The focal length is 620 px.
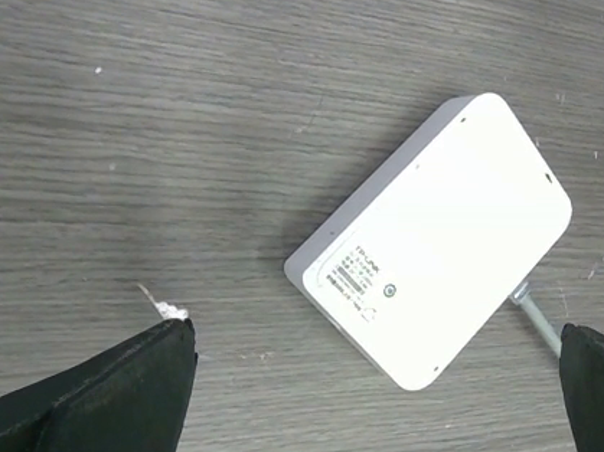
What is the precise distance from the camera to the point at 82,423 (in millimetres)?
97

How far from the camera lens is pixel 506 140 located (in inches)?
9.08

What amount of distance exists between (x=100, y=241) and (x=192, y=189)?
0.112 ft

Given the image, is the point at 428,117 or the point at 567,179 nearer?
the point at 428,117

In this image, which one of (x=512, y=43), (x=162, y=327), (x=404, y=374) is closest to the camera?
(x=162, y=327)

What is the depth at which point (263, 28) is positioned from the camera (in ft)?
0.72

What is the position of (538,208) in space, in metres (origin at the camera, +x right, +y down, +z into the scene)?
(0.094, -0.007, 0.239)

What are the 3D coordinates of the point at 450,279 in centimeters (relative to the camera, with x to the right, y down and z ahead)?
(5.6, 2.0, 22.9)

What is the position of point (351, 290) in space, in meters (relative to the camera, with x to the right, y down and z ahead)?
(0.018, 0.023, 0.217)

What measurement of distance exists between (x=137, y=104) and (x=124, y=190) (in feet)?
0.09

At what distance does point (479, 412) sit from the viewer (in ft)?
0.88

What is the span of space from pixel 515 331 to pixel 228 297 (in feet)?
0.43

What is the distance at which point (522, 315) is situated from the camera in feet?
0.89

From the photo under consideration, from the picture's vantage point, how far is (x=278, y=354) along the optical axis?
0.24 m

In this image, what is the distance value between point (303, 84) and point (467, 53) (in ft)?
0.23

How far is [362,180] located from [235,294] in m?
0.06

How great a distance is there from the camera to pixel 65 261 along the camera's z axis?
0.21 m

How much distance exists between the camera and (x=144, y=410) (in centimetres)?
12.1

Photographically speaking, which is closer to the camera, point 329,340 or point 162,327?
point 162,327

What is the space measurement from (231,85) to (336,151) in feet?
0.14

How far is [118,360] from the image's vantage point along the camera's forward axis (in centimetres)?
11.6

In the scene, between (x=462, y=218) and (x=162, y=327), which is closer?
(x=162, y=327)

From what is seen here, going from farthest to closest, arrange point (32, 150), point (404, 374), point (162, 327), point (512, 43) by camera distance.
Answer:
point (512, 43) → point (404, 374) → point (32, 150) → point (162, 327)
